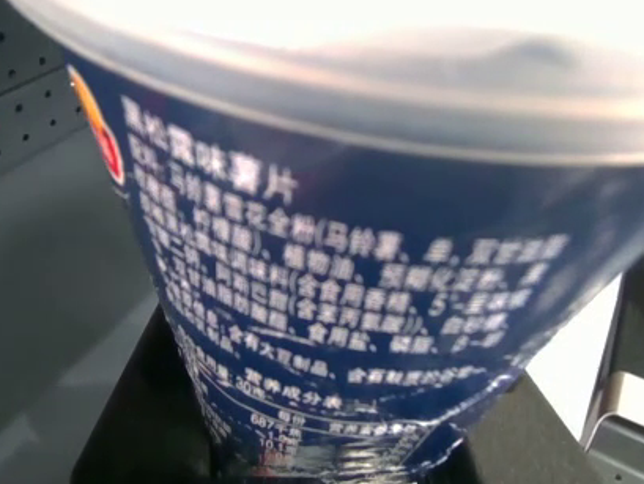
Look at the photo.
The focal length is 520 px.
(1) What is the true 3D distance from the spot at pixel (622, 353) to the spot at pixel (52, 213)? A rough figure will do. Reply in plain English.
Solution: I get 0.51 m.
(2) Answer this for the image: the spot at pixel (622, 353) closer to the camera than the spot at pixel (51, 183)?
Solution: no
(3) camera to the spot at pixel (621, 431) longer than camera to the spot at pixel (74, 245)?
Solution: yes
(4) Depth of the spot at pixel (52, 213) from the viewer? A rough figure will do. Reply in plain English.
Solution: Roughly 0.33 m from the viewpoint.
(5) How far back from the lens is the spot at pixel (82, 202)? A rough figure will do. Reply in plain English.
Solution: It's roughly 0.34 m from the lens.
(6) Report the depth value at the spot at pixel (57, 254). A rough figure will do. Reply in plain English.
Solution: Approximately 0.30 m.
